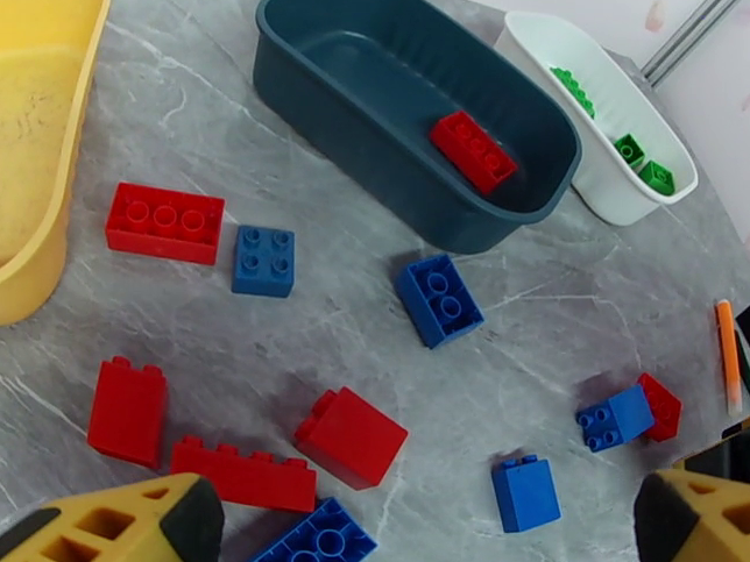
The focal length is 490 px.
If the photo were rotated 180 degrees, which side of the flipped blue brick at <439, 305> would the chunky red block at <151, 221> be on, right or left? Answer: Right
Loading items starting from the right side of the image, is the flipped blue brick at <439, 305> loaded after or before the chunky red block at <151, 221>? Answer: Before
